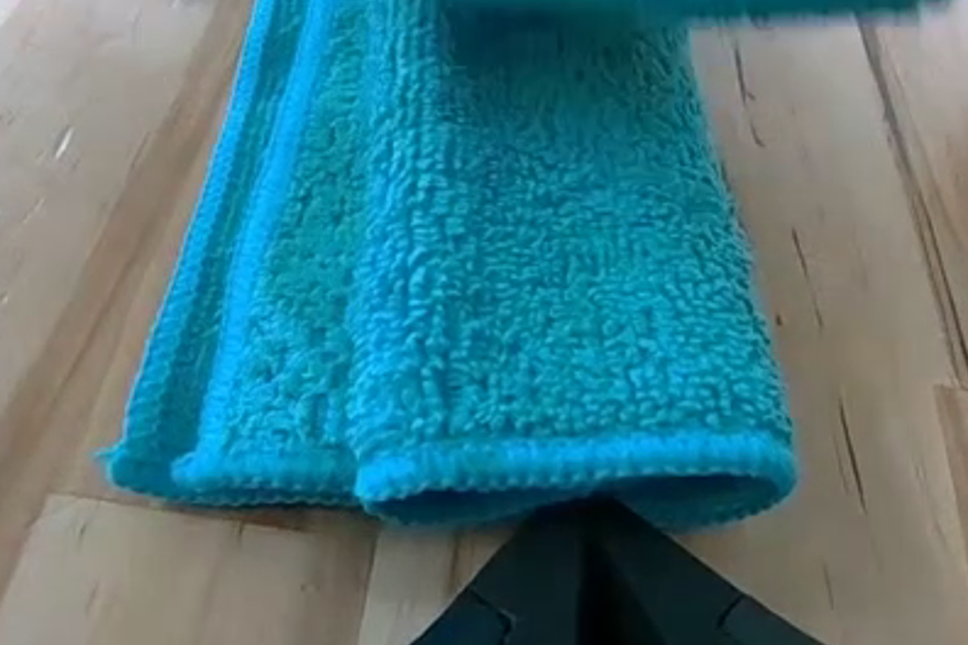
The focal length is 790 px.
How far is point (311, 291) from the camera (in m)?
0.112
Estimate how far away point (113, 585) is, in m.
0.102
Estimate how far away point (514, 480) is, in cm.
8.9
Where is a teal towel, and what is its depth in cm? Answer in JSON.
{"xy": [458, 348], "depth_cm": 9.6}
